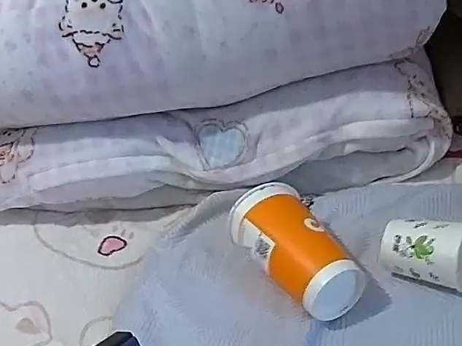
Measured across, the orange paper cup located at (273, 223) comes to 2.7 inches.
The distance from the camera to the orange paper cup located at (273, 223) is 20.1 inches.
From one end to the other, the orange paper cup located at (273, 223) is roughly 6.0 inches.
